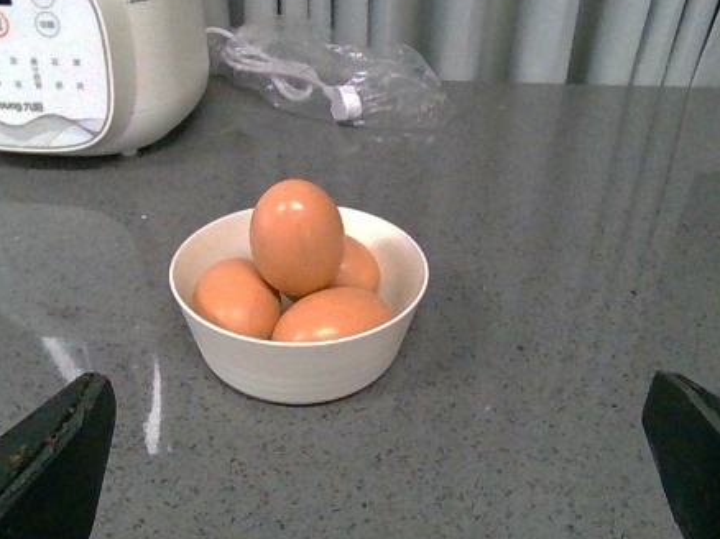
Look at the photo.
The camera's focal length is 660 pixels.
fingertip-to-white bowl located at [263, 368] lateral offset:
Left by 3.0 cm.
range to the top egg from gripper tips:
19.0 cm.
fingertips to the white bowl along approach axis:
13.6 cm.
